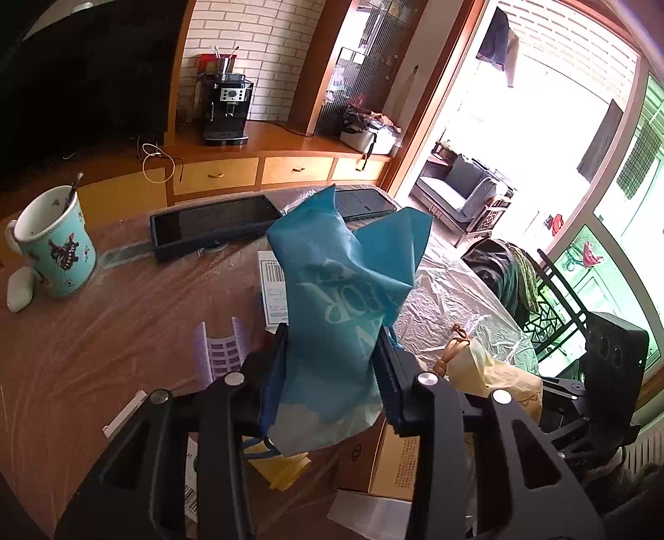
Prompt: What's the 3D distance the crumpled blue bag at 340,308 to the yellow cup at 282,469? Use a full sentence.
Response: The 3D distance between the crumpled blue bag at 340,308 and the yellow cup at 282,469 comes to 4.6 in.

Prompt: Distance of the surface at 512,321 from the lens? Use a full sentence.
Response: Seen from the camera, the surface at 512,321 lies at a depth of 13.2 in.

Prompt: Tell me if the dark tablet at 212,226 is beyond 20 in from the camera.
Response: no

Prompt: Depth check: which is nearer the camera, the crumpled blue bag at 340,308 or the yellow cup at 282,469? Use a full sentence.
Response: Of the yellow cup at 282,469 and the crumpled blue bag at 340,308, the one nearer the lens is the crumpled blue bag.

